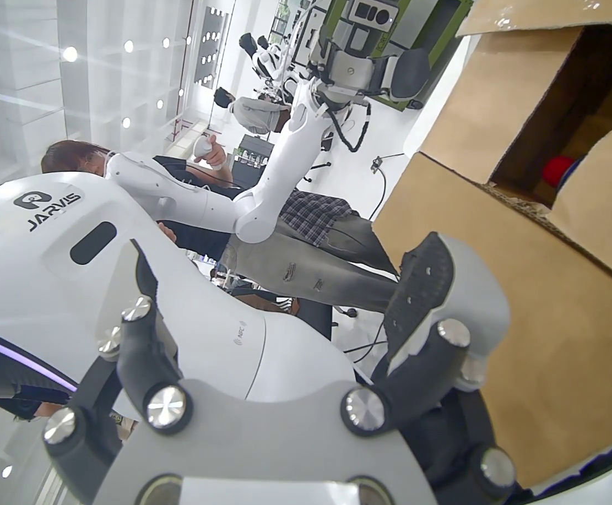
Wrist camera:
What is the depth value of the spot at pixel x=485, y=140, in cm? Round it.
24 centimeters

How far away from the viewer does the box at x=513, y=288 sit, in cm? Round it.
19 centimeters

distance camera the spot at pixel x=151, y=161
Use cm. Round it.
49 centimeters

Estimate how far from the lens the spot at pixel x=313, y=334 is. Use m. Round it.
0.46 meters

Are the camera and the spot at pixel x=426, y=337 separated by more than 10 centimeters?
nope

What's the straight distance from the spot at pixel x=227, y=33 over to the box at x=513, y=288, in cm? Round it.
631 centimeters

